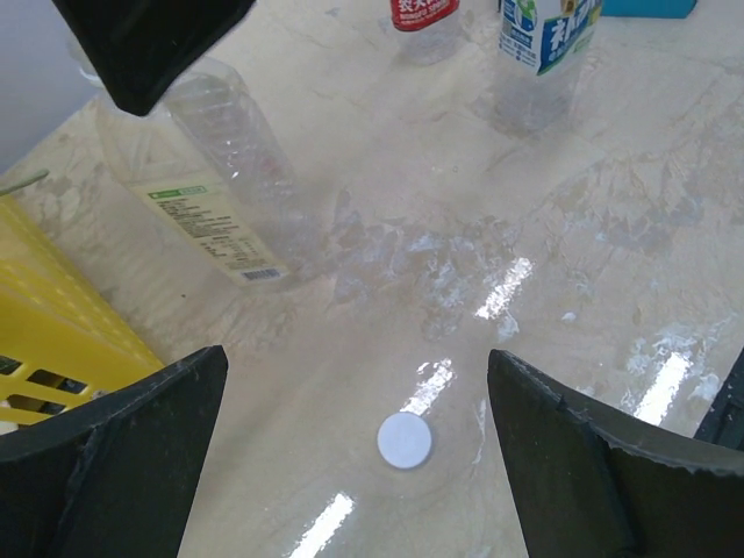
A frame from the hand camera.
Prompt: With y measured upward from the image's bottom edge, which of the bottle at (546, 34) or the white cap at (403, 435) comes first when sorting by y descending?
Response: The bottle

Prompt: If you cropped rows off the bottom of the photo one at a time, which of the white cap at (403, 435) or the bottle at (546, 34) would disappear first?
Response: The white cap

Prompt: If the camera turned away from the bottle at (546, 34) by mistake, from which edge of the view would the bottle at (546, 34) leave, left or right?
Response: Right

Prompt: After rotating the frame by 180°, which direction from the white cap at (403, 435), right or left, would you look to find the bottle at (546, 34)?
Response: Left

